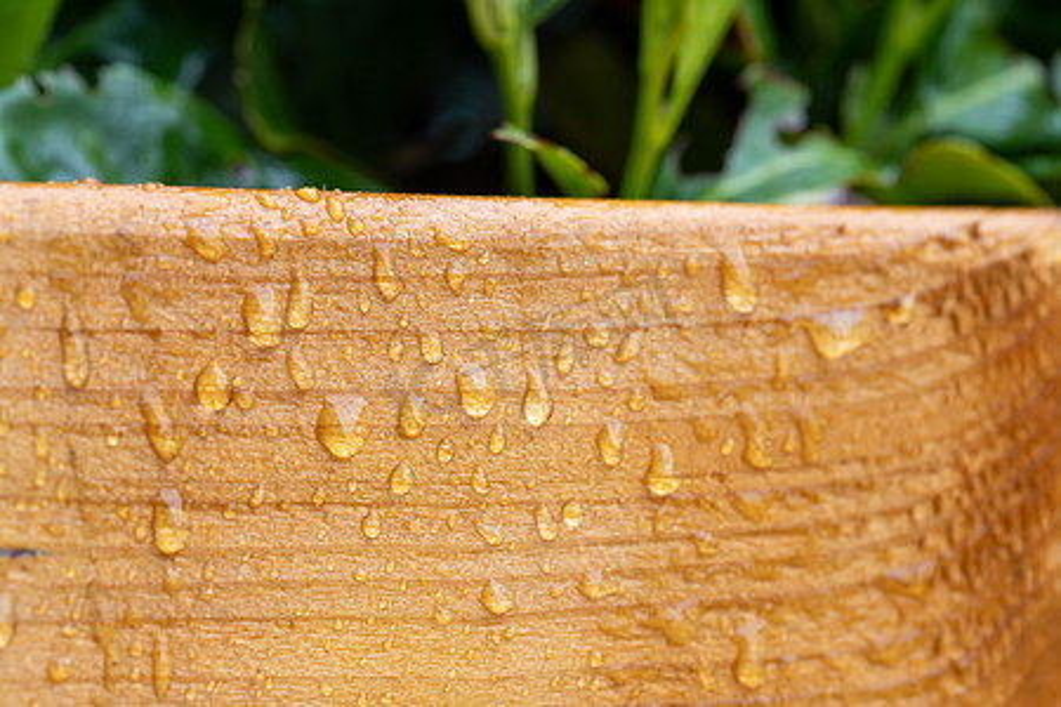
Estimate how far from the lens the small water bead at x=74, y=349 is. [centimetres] 13.6 centimetres.
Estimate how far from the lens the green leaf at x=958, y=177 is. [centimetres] 19.9 centimetres.
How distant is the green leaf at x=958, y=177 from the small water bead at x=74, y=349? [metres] I'd say 0.140 metres.
